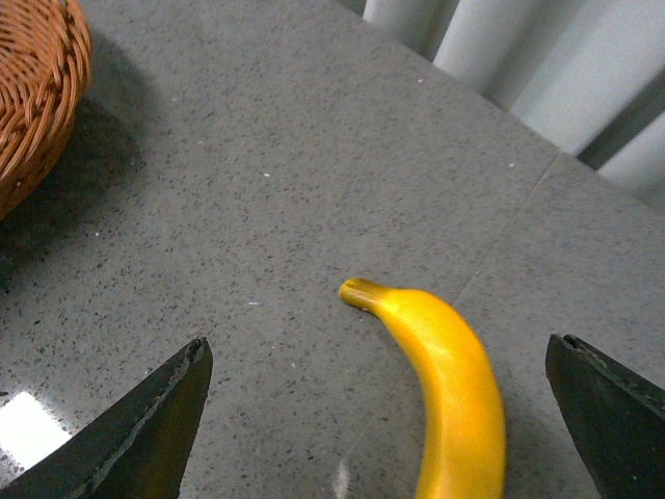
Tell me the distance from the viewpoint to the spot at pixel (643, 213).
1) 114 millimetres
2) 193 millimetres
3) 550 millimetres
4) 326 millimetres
4)

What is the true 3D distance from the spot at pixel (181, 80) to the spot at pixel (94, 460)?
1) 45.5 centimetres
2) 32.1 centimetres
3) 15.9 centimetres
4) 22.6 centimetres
2)

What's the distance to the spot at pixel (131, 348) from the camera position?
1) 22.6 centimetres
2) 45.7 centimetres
1)

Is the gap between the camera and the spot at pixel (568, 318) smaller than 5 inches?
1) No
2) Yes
1)

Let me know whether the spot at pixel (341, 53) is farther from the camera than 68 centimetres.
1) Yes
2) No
2)

